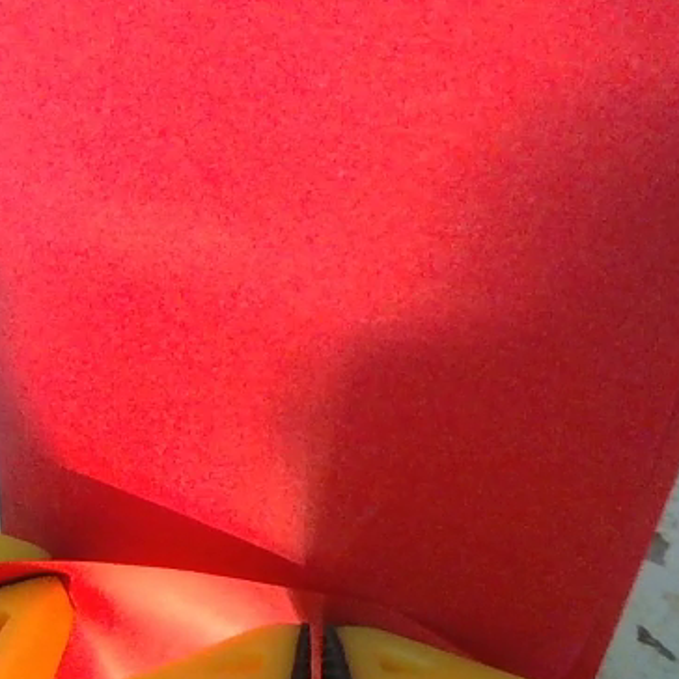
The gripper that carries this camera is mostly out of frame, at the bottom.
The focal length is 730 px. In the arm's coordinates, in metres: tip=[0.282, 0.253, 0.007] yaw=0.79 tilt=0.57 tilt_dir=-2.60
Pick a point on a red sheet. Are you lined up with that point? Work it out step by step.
Red sheet: pixel (368, 237)
Going straight down, the gripper lands at: (322, 660)
Offset right in the picture ≈ 0.007 m
Offset up in the picture ≈ 0.053 m
Picture right, in the arm's axes = (cos(yaw), sin(yaw)) = (cos(0.79), sin(0.79)) = (0.704, 0.710)
Picture up, in the arm's axes = (-sin(yaw), cos(yaw)) = (-0.710, 0.704)
Move = offset right × picture right + offset up × picture up = 0.007 × (0.704, 0.710) + 0.053 × (-0.710, 0.704) = (-0.033, 0.042) m
Goal = tip + move = (0.282, 0.253) + (-0.033, 0.042) = (0.249, 0.295) m
Distance to move = √((-0.033)² + 0.042²) = 0.053 m
Lined up (within 0.02 m)? 0.053 ≥ 0.02, so no
